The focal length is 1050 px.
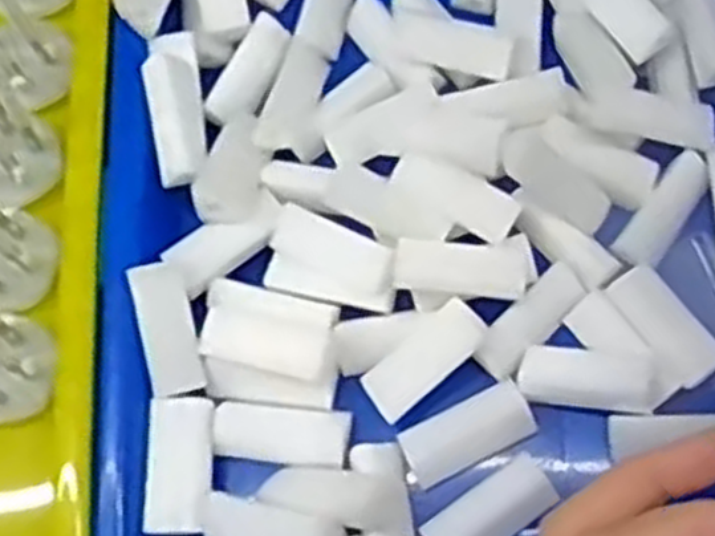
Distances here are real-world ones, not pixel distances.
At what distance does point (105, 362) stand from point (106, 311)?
0.018m

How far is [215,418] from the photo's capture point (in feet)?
1.237

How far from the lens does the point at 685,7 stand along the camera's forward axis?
0.382m

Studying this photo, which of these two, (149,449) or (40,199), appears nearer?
(149,449)

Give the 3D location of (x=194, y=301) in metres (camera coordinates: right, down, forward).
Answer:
(-0.057, 0.012, 0.385)

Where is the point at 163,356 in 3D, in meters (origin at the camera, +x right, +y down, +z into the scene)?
(-0.066, 0.030, 0.375)

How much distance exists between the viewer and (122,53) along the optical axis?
407mm

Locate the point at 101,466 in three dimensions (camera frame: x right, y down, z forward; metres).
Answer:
(-0.084, 0.066, 0.363)

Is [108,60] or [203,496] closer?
[203,496]

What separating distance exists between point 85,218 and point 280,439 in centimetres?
10.4

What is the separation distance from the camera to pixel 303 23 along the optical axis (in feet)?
1.359

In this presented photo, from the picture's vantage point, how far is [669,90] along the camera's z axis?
0.381 metres

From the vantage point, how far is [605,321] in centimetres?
36.2

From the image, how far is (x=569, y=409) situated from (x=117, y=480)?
154mm

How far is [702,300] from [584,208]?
54 mm

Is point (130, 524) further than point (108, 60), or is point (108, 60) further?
point (108, 60)

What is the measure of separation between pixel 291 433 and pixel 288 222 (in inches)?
2.97

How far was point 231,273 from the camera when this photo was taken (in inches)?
15.38

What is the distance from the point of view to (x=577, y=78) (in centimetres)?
39.6

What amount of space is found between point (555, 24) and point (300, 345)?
0.528 feet

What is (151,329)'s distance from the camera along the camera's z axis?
1.229ft
